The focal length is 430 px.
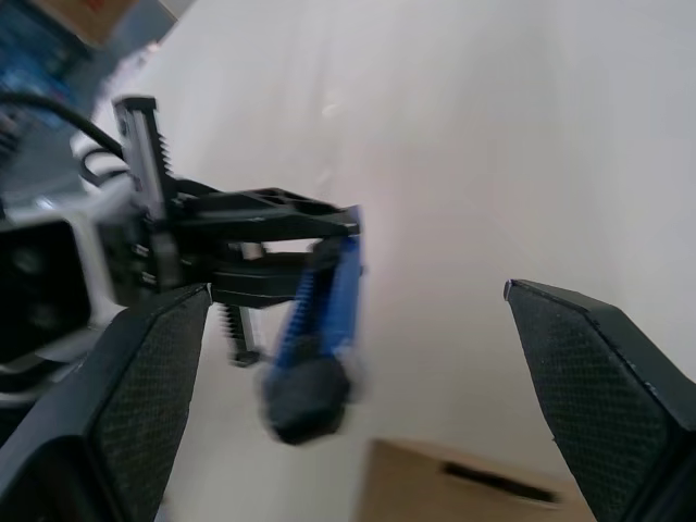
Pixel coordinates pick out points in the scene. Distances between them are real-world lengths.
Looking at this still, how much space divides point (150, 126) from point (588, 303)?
0.142m

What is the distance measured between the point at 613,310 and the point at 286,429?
0.222ft

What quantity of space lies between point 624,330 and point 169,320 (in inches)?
3.06

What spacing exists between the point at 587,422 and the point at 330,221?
86 mm

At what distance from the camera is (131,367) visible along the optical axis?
63 millimetres

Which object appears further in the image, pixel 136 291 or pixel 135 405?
pixel 136 291

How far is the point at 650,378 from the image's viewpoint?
0.060 metres

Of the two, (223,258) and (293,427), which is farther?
(223,258)

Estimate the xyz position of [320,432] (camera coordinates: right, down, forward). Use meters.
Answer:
(-0.005, 0.037, 0.092)

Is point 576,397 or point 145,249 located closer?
point 576,397

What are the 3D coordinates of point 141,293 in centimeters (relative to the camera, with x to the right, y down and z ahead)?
(-7.3, 1.2, 15.6)

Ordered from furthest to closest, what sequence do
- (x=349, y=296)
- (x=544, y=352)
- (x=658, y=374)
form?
(x=349, y=296)
(x=544, y=352)
(x=658, y=374)

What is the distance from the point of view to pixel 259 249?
0.520 ft

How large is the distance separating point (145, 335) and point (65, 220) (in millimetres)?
97

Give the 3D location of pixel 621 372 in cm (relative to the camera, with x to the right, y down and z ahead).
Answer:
(4.2, 1.7, 6.3)

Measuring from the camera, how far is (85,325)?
140mm

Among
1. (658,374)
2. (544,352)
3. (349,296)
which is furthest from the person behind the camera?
(349,296)

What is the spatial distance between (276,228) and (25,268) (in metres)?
0.076

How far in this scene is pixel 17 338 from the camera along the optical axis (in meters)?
0.126

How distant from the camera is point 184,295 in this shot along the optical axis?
0.089 m

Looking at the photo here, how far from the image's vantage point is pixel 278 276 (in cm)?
14.4

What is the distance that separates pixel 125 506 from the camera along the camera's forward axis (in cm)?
6.1

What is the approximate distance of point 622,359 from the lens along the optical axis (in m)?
0.064
